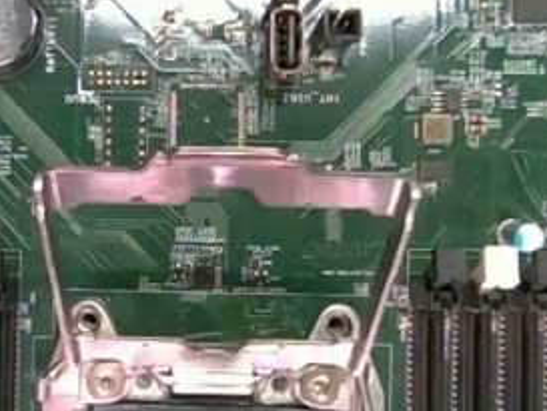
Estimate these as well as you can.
- Measure how far point (155, 217) and the cpu cover at (219, 189) are from each other. Tell me briefly.
- The straight-line distance between point (155, 217) and the cpu cover at (219, 189) is 0.016m.
- Give me the depth of the cpu cover at (219, 189). Tell me briefly.
- Seen from the camera, the cpu cover at (219, 189) lies at a depth of 0.177m.
- Need depth of point (325, 243) from the camera. Tell me briefly.
- In camera coordinates, point (325, 243) has a depth of 0.180m.
- At what distance from the camera does point (155, 217) appear? Tell me briefly.
- From where the picture was taken, point (155, 217) is about 0.176m away.
- Point (125, 297) and point (325, 243): distance? Tell me briefly.
- The 3D distance between point (125, 297) and point (325, 243) comes to 0.046m.
- Say the depth of point (239, 151). Tell me briefly.
- Point (239, 151) lies at roughly 0.177m from the camera.
